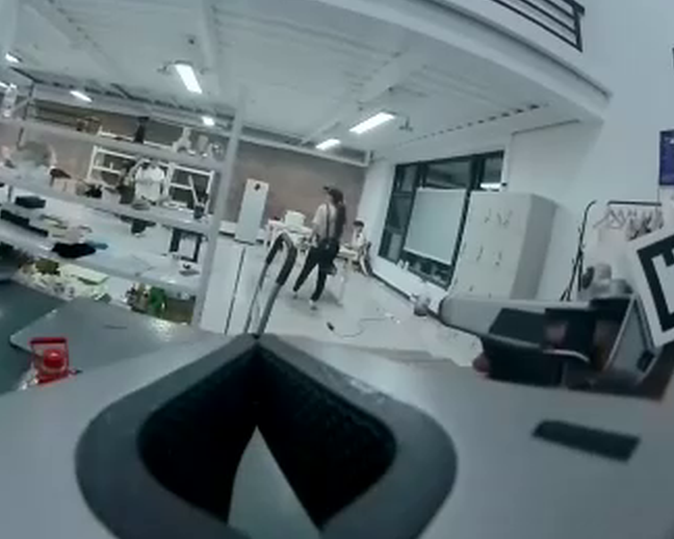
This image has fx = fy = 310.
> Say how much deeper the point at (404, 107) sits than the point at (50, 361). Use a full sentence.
The depth offset of the point at (404, 107) relative to the point at (50, 361) is 11.2 feet.
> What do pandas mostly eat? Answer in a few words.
Mostly bamboo
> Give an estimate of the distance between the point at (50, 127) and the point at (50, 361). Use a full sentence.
Between the point at (50, 127) and the point at (50, 361), the distance is 5.8 feet.
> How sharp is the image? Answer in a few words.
Somewhat blurry and soft
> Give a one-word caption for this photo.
Workshop
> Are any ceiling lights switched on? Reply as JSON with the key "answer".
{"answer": "yes"}
